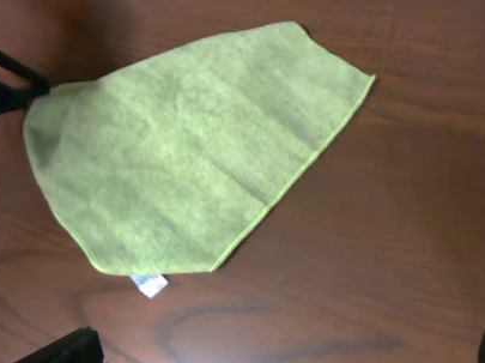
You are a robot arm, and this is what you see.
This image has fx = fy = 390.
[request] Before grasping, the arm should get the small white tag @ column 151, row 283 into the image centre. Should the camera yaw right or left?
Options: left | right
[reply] left
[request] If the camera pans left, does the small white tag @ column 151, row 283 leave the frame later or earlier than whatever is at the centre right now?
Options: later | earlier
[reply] later
